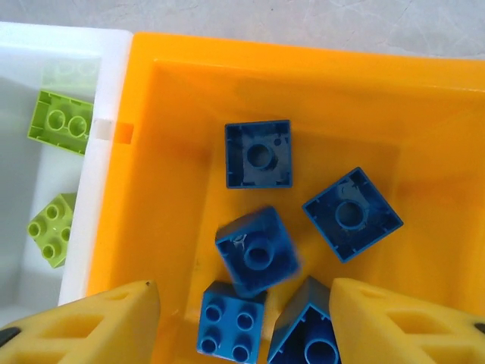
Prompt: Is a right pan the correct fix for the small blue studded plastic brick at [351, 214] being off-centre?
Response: Yes.

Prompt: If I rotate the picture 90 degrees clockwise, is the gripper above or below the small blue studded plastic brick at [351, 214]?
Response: Above.

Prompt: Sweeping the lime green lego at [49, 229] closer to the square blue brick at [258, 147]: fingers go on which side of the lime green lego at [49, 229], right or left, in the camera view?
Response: Left.

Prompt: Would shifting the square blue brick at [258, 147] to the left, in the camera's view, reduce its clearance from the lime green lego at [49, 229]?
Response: Yes.

